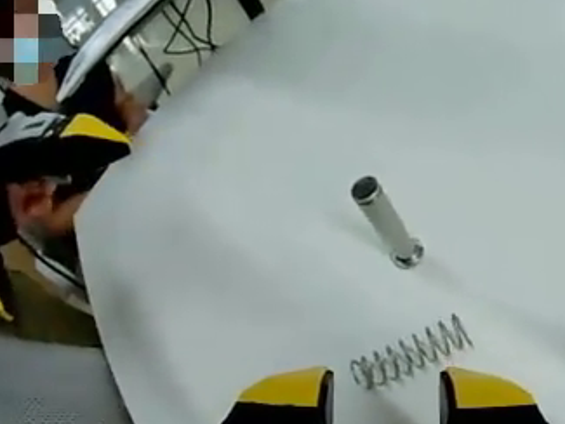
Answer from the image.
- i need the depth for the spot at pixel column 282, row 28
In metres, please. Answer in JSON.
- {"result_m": 0.450}
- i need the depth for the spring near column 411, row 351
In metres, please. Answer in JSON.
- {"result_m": 0.145}
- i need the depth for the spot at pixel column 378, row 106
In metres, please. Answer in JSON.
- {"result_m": 0.251}
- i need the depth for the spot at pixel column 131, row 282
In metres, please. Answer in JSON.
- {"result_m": 0.303}
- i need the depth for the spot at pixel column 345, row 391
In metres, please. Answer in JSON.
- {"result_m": 0.153}
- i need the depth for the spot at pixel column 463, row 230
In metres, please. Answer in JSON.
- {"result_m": 0.163}
